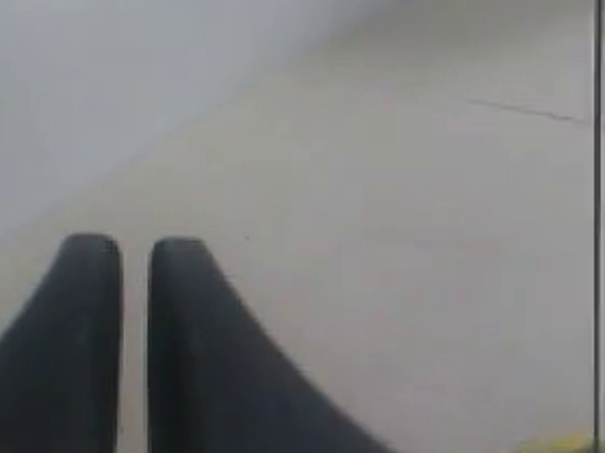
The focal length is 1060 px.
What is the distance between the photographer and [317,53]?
1.181 meters

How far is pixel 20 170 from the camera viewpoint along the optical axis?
86.2 cm

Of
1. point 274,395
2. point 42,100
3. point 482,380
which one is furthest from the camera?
point 42,100

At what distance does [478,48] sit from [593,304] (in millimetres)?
465

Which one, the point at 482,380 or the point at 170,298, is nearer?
the point at 170,298

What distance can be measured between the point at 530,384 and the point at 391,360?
0.082m

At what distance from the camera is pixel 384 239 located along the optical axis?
2.739ft

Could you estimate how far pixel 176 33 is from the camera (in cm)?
98.0

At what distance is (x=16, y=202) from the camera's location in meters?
0.868

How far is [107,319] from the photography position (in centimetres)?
9.6

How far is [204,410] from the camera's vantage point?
0.079 metres

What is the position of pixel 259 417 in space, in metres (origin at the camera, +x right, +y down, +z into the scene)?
(-0.003, 0.013, 0.079)

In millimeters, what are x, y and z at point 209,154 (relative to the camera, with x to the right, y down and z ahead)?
(-85, -65, 984)

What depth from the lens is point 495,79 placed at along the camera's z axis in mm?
1077

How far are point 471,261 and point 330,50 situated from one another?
0.446 m

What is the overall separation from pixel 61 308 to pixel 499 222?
0.773 m

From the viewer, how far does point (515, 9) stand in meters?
1.250

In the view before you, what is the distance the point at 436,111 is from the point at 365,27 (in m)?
0.256

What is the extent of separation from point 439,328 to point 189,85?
0.393m

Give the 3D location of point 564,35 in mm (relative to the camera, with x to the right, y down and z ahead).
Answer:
(275, -203, 1164)

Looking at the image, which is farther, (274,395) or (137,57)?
(137,57)

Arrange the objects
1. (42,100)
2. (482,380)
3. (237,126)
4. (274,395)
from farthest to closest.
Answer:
(237,126) > (42,100) > (482,380) > (274,395)
